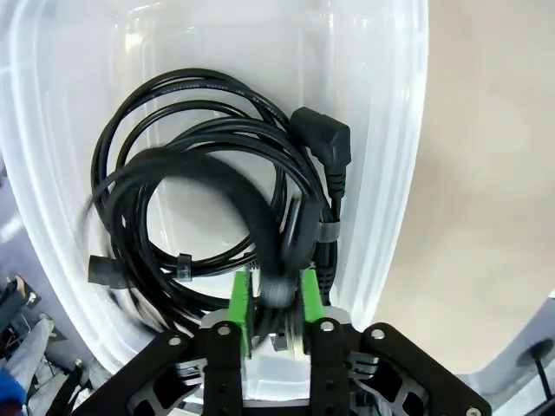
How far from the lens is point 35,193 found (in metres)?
0.156

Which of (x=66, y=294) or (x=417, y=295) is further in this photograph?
(x=417, y=295)

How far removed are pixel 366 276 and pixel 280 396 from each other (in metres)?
0.159

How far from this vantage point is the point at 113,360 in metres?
0.238

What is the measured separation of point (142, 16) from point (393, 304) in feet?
1.149

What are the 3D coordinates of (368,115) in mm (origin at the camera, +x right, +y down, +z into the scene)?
(68, -72, 218)

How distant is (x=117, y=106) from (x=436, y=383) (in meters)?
0.251

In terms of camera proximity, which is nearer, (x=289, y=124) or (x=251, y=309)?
(x=251, y=309)

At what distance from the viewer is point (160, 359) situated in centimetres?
8.8

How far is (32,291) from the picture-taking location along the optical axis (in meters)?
1.977

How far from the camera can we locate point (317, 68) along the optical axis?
197mm

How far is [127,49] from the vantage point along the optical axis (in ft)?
0.624

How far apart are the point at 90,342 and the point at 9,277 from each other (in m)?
2.780

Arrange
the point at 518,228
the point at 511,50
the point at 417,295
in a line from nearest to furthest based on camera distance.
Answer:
the point at 511,50, the point at 518,228, the point at 417,295

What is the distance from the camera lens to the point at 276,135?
0.611ft

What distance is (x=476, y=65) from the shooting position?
0.184 meters

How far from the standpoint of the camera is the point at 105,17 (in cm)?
16.4

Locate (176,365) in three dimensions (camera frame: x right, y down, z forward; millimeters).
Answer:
(-32, 48, 89)

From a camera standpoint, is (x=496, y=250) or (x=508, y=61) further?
(x=496, y=250)

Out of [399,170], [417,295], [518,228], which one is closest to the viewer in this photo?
[399,170]

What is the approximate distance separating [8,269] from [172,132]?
109.75 inches

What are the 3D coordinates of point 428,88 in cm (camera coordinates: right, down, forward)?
(11.3, -9.2, 20.1)

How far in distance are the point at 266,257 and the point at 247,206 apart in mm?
27
